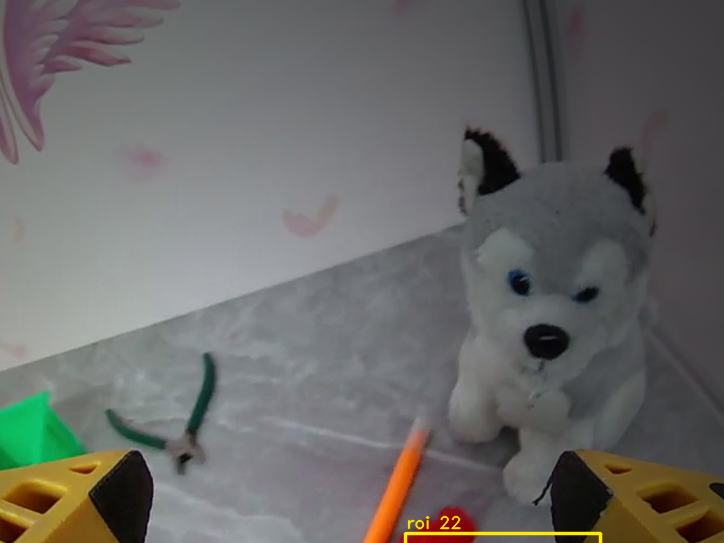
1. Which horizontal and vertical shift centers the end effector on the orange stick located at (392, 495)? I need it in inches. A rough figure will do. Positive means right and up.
1, -8
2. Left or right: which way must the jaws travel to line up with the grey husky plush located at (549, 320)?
right
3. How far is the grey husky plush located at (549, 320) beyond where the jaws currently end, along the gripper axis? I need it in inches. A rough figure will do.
4
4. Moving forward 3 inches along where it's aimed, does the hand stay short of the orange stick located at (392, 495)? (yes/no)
Yes.
